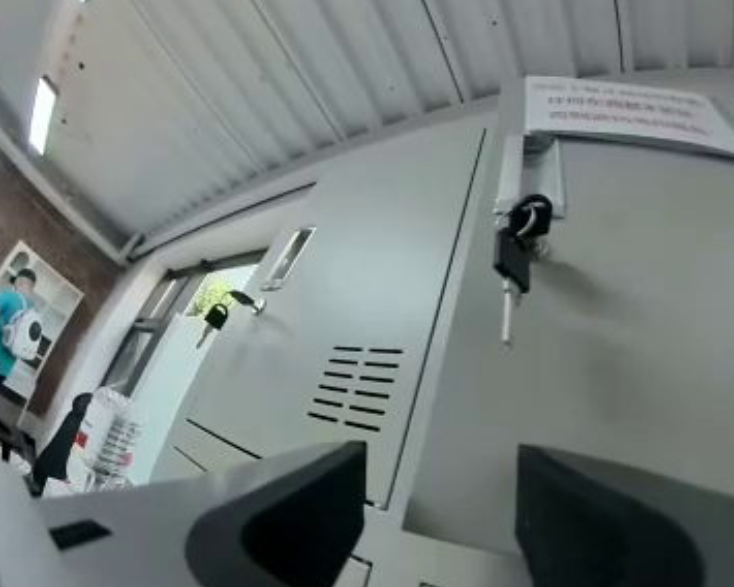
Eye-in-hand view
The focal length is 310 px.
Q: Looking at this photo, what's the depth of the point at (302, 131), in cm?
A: 177.2 cm.
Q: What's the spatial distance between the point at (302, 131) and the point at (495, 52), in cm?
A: 115.9 cm.
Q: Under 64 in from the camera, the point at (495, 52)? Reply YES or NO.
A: YES.
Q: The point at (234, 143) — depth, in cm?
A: 203.3 cm.
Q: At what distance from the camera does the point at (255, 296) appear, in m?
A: 0.385 m.
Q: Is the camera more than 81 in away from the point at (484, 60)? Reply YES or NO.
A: NO.
